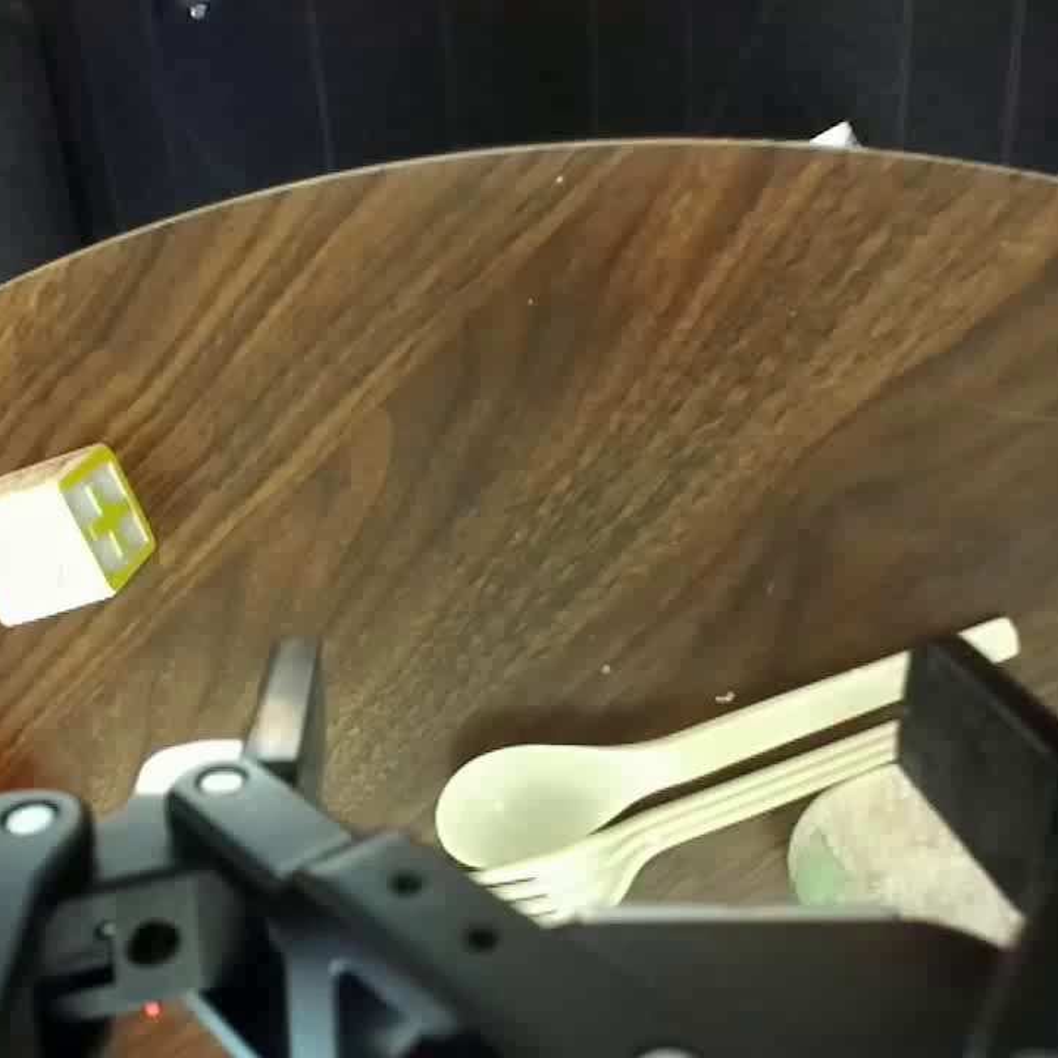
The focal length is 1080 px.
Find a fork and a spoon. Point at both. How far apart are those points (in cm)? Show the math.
Fork: at (576, 879), depth ≈ 27.6 cm
Spoon: at (531, 795), depth ≈ 27.6 cm
Offset in the image plane ≈ 2.4 cm
Depth offset = 27.6 - 27.6 = 0.0 cm
Total distance = √(offset in the image plane² + depth offset²) = √(2.4² + 0.0²) = 2.4 cm
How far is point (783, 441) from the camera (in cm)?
24.2
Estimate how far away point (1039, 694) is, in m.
0.258
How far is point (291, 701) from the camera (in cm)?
13.4
